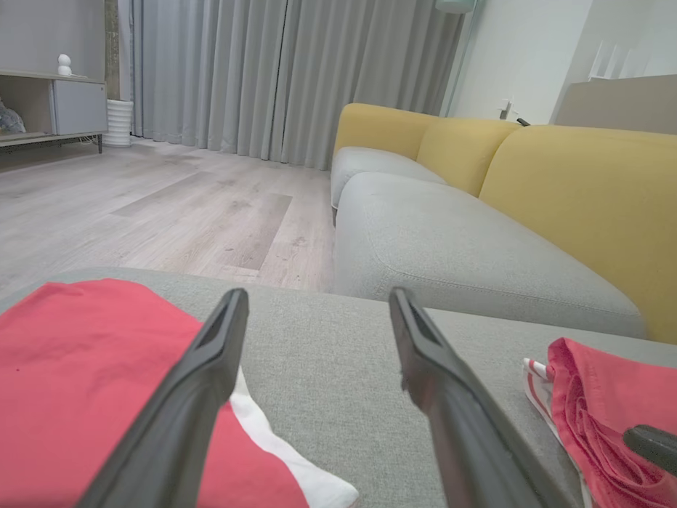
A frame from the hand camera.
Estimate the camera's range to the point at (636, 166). 86.1cm
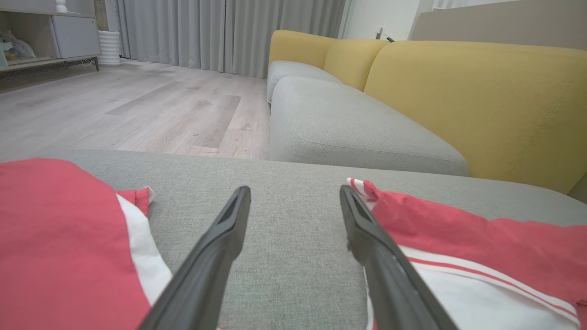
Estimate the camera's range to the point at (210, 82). 246.2cm
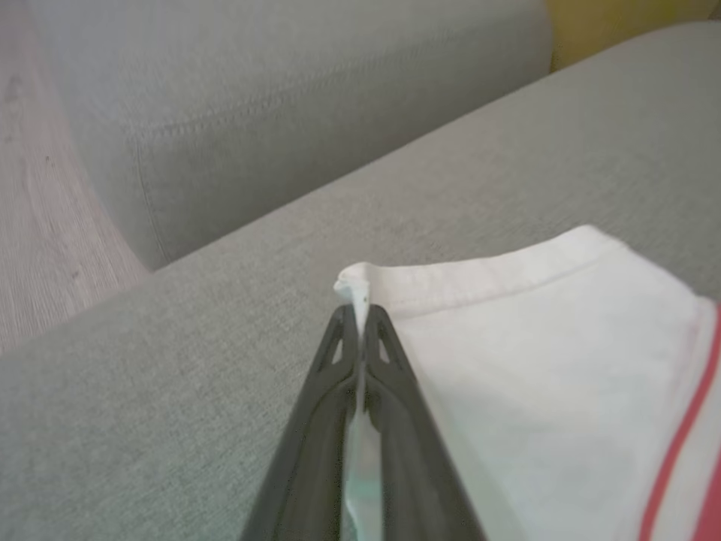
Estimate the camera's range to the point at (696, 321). 13.6cm
